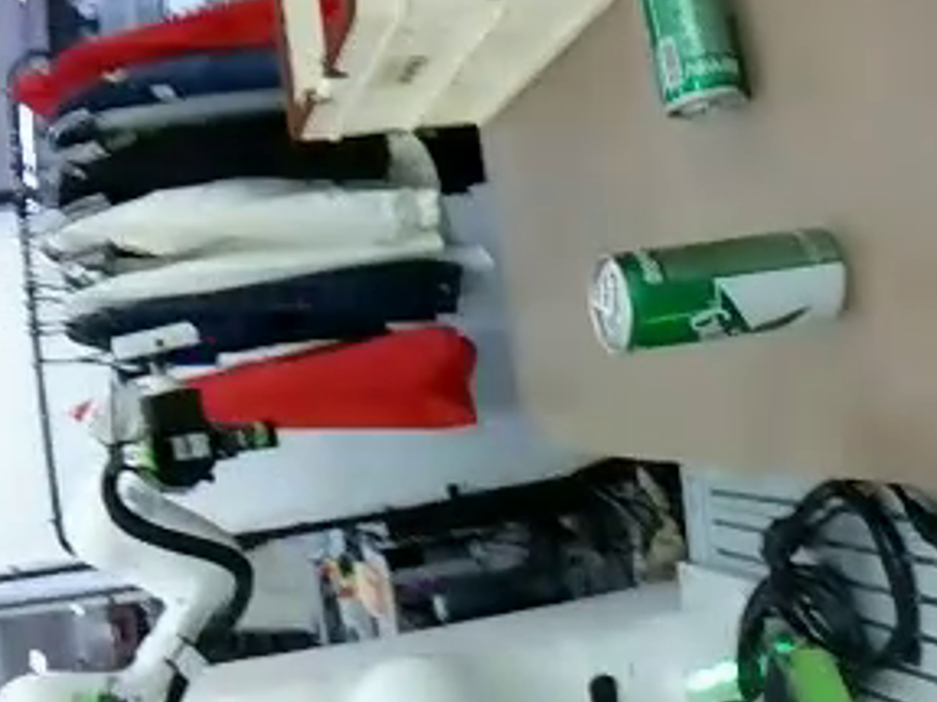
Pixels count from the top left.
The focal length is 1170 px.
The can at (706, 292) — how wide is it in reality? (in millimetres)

about 47 mm

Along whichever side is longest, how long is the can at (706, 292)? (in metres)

about 0.137 m

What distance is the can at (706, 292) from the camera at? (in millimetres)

about 581 mm

